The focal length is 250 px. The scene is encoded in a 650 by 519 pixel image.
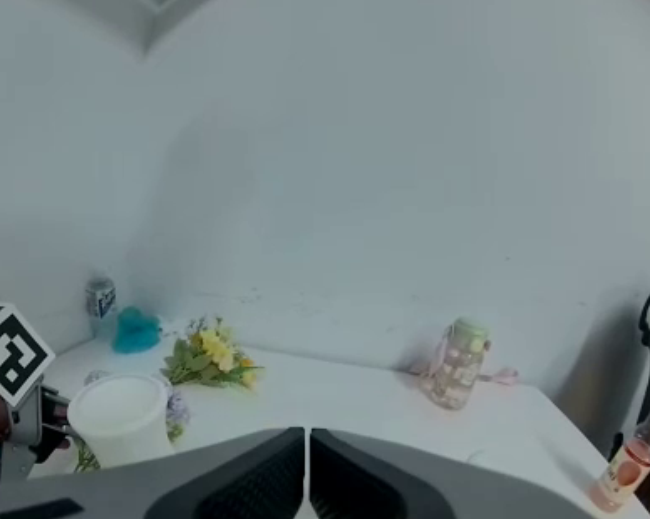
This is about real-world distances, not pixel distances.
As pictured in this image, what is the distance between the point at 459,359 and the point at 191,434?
0.475m

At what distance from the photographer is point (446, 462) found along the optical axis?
6.4cm

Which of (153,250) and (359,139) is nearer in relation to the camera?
(359,139)

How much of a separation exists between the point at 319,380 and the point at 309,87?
64.7cm

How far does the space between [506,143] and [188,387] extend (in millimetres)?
843

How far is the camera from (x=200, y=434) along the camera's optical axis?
0.291m

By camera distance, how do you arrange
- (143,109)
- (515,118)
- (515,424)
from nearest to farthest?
(515,424)
(515,118)
(143,109)

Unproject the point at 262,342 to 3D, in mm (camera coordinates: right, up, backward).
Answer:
(-159, -207, -602)

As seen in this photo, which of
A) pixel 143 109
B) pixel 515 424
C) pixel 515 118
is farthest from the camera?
pixel 143 109

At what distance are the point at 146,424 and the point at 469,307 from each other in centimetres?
62.3

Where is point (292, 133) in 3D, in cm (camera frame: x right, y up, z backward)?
(-7.0, 28.4, -55.2)

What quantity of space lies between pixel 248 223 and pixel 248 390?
369mm

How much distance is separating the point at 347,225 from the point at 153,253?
0.517 metres

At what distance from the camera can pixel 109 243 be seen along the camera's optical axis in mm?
565

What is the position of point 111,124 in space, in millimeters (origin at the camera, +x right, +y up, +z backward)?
(-548, 385, -525)

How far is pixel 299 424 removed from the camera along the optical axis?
1.152ft

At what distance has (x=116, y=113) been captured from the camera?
0.534m

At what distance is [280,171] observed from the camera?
0.562m

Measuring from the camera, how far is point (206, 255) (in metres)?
0.597

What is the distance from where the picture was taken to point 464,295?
0.543 meters

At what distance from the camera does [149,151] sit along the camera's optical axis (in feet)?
1.931

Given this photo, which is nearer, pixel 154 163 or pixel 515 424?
pixel 515 424

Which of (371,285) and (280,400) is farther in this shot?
(371,285)
